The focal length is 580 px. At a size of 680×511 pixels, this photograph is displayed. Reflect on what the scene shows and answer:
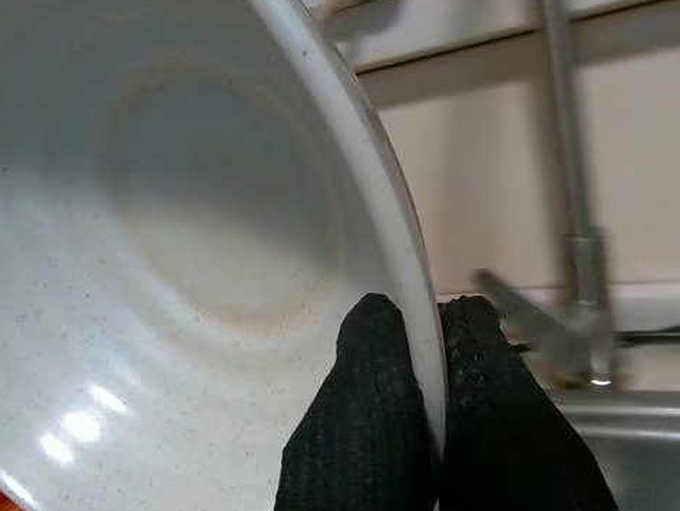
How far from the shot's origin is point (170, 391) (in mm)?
165

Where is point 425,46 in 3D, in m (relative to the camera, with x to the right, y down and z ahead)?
(0.051, -0.125, 0.348)

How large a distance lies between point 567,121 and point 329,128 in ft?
0.84

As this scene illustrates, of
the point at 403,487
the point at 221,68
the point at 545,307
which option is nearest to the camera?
the point at 403,487

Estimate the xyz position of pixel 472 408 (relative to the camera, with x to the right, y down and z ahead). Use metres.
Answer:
(0.015, 0.018, 0.065)

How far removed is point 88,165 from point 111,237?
0.067 ft

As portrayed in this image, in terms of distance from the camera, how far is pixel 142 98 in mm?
137

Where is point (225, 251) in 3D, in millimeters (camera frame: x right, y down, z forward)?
(-29, -1, 148)

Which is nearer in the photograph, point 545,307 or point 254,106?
point 254,106

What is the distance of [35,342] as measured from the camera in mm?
169

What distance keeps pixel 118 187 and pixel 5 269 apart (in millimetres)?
42

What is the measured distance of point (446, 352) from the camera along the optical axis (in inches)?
2.89

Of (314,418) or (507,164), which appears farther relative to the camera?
(507,164)

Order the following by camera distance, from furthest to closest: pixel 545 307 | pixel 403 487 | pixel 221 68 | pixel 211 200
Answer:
pixel 545 307 → pixel 211 200 → pixel 221 68 → pixel 403 487

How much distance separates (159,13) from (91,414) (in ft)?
0.37

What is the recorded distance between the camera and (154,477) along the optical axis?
0.523 feet

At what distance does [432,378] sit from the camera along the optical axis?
0.228 ft

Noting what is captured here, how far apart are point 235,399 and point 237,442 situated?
0.037 ft

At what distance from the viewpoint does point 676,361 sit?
1.066 ft

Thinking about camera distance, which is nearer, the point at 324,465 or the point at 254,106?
the point at 324,465

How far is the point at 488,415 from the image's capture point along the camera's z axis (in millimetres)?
63

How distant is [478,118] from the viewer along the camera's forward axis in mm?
373

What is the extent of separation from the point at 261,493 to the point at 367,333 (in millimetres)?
88
